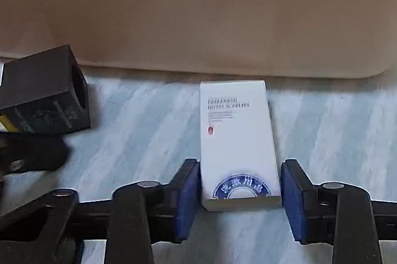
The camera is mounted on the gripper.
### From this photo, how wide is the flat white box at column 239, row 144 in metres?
0.028 m

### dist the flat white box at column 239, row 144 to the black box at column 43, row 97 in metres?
0.095 m

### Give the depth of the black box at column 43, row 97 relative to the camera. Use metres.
0.164 m

